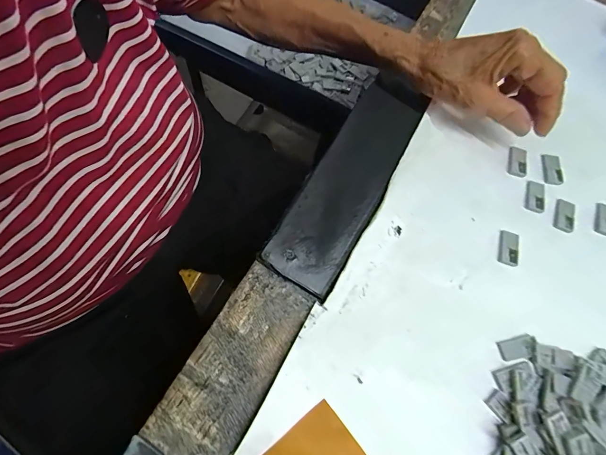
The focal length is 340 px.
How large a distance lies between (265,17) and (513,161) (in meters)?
0.261

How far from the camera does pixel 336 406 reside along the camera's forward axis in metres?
0.239

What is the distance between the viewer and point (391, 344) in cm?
26.3

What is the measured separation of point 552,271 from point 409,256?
0.386ft

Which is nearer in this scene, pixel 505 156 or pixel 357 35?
pixel 357 35

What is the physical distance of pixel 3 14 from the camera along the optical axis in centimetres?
13.7

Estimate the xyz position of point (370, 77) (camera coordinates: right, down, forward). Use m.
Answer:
(0.101, -0.229, 0.510)

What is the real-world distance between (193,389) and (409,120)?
27.7cm

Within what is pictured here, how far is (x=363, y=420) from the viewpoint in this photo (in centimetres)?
24.0

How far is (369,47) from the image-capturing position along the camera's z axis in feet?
0.931

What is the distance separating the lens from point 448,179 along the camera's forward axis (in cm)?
30.2

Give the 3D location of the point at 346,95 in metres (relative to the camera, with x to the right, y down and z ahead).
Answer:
(0.064, -0.200, 0.507)

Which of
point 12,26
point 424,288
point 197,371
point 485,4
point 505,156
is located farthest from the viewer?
point 485,4

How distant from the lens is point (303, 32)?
0.300 metres

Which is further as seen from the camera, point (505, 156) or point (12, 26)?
point (505, 156)

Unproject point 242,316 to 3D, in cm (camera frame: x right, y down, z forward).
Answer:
(-4.6, 6.6, 25.4)

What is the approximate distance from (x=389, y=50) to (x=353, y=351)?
0.783 feet

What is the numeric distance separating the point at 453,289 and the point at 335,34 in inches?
9.27

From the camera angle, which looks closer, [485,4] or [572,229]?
[572,229]

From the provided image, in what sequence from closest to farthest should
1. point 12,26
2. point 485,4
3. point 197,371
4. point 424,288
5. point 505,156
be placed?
point 12,26
point 197,371
point 424,288
point 505,156
point 485,4

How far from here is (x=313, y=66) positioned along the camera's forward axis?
0.507 m

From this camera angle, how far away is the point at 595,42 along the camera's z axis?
1.286 ft

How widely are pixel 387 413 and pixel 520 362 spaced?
10.7 cm
